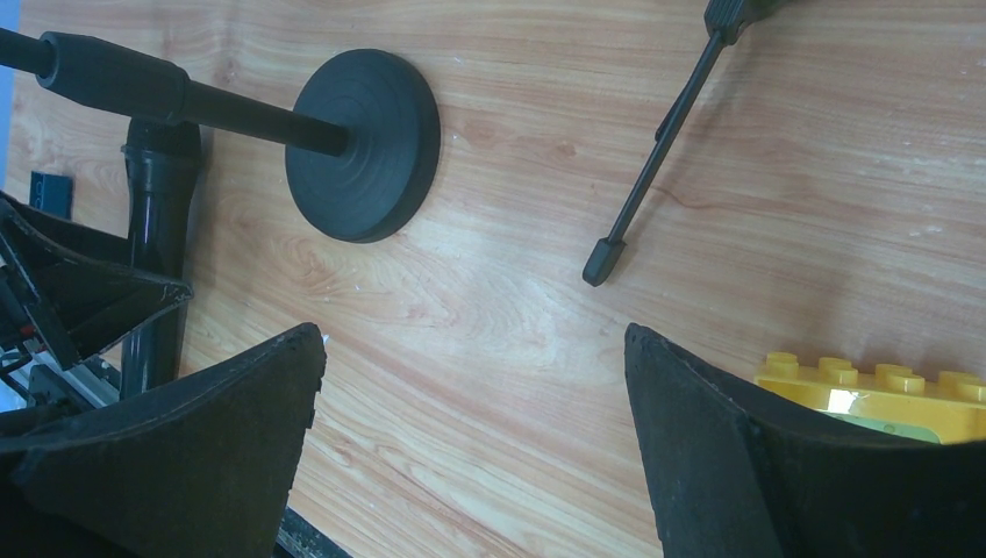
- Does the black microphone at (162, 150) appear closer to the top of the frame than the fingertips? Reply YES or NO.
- YES.
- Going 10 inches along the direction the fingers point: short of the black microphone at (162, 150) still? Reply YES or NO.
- NO
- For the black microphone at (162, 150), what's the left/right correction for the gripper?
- Roughly 22.0 centimeters to the left for the black microphone at (162, 150).
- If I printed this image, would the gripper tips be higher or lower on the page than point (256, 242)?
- The gripper tips are lower in the image.
